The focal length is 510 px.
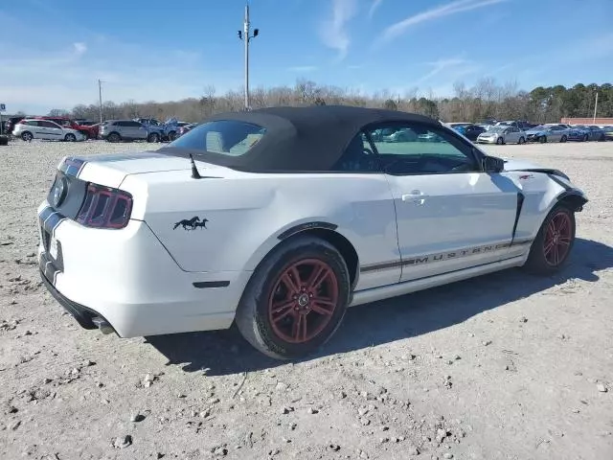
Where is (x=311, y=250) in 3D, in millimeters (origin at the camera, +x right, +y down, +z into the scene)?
(32, 126, 3105)

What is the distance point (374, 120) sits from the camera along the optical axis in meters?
3.66

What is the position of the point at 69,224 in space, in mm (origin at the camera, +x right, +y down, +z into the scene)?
(-1347, -30, 2889)

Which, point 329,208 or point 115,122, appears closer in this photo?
point 329,208

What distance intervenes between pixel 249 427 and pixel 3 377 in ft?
4.90

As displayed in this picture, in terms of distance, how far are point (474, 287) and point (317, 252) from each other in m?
2.12

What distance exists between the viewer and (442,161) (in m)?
4.29

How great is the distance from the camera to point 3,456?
88.1 inches

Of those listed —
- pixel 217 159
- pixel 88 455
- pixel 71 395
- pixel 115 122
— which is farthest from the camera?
pixel 115 122

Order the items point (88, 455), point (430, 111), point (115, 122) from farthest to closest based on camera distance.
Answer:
point (430, 111)
point (115, 122)
point (88, 455)

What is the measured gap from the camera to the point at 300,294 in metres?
3.17

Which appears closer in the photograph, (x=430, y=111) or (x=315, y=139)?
(x=315, y=139)

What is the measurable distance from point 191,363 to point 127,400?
50cm

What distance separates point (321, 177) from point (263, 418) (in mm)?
1453

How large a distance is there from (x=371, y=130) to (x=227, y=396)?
2.02 m

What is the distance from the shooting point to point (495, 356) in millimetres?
3307

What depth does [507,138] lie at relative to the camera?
3722 centimetres

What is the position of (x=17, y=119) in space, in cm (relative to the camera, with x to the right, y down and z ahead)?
(-2435, -933, 4288)

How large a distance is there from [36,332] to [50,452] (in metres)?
1.40

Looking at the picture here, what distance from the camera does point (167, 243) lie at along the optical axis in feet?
8.70

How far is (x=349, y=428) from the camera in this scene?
8.25 ft

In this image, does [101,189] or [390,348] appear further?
[390,348]

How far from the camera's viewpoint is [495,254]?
4320mm
